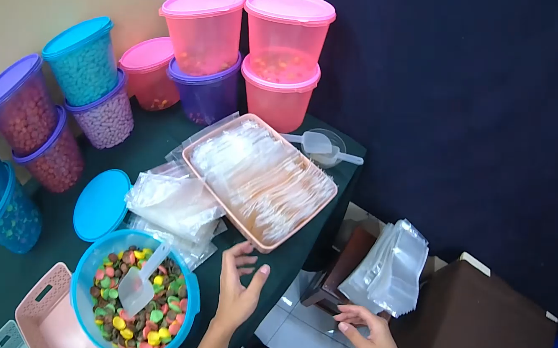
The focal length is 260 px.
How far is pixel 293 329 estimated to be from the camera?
1046 mm

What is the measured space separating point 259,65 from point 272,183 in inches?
12.46

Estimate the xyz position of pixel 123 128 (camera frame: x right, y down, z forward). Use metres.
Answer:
(-0.465, -0.132, 0.659)

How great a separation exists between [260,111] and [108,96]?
0.438m

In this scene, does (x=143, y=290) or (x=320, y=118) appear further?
(x=320, y=118)

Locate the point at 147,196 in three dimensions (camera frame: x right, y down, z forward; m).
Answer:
(-0.283, 0.049, 0.501)

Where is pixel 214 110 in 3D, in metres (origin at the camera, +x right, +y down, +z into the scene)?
(-0.193, -0.190, 0.737)

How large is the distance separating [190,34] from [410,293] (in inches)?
37.75

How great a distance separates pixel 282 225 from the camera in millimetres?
483

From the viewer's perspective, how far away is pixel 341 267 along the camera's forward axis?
874 mm

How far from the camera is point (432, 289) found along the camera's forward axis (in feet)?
2.429

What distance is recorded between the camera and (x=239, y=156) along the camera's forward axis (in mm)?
597

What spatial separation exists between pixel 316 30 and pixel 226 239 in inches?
19.97

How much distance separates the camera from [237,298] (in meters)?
0.309

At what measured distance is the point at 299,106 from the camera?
719 millimetres

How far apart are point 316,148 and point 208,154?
277 mm

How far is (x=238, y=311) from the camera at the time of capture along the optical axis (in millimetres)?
301

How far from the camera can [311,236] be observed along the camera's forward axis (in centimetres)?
56.9

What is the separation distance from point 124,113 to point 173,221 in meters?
0.397

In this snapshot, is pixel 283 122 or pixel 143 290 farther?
pixel 283 122
